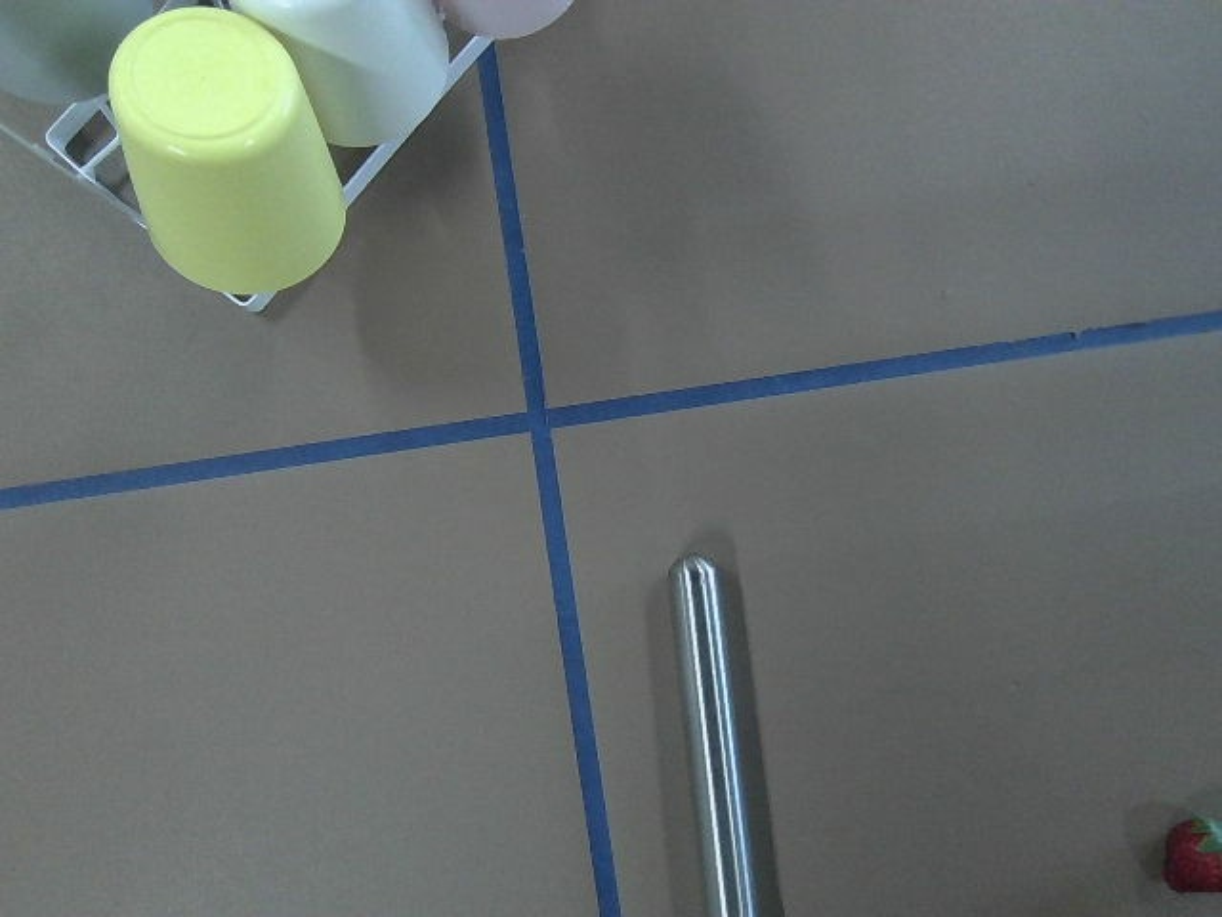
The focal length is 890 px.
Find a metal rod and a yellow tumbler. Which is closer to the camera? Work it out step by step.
Metal rod: pixel (707, 679), depth ≈ 40.3 cm
Yellow tumbler: pixel (235, 182), depth ≈ 29.0 cm
Depths: 29.0 < 40.3
Closer to the camera: yellow tumbler
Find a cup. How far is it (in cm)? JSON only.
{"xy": [371, 58], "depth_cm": 31.4}
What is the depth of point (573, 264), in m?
0.433
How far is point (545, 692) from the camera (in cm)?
41.8
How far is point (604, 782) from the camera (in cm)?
41.5
